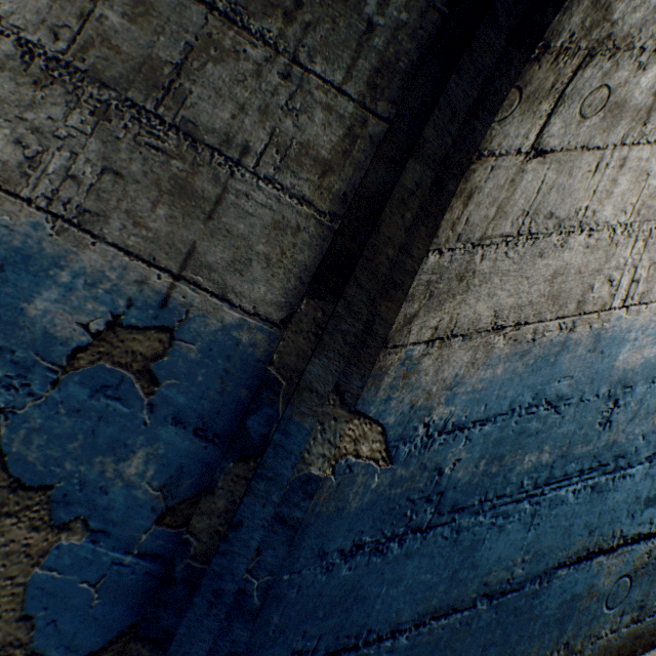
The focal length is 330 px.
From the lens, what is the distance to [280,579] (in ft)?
2.89

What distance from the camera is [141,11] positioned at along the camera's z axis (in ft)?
2.75

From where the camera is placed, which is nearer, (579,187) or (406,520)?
(406,520)

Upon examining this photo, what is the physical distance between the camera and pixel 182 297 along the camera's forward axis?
2.79 ft

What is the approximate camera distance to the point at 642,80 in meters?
1.08

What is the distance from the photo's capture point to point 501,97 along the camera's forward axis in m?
0.94

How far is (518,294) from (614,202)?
1.66 feet

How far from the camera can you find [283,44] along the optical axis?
90 cm

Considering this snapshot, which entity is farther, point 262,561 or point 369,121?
point 369,121

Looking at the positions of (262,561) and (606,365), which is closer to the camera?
(262,561)

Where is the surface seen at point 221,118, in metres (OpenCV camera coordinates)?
(-0.28, -0.56, 0.88)

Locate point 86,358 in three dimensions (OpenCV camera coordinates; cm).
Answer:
(-59, 7, 80)

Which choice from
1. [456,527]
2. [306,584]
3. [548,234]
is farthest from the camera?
[548,234]

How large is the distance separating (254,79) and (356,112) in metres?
0.29

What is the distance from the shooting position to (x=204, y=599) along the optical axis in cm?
79

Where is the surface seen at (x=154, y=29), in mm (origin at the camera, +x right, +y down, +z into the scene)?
(-448, -770, 845)

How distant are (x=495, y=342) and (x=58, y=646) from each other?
138 cm

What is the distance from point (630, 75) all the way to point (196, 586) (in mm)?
1973

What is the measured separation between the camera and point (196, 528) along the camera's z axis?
81 cm

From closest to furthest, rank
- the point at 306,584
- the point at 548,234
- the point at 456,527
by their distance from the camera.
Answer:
the point at 306,584 → the point at 456,527 → the point at 548,234

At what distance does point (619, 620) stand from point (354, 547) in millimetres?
981

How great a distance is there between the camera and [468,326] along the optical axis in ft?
3.32

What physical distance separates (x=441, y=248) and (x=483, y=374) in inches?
16.2
